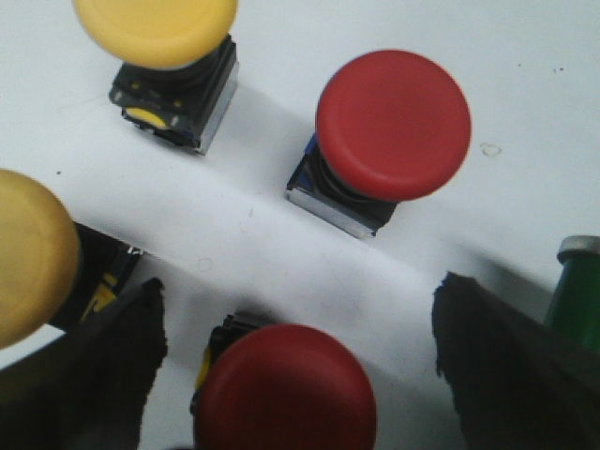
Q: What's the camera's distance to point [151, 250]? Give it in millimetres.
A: 170 mm.
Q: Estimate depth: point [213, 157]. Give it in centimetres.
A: 18.0 cm.
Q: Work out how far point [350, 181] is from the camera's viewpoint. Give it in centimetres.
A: 10.9 cm.
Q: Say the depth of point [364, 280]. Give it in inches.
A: 7.1 in.
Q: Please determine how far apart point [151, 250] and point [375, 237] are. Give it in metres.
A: 0.086 m.
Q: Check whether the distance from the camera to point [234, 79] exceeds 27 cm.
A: No.
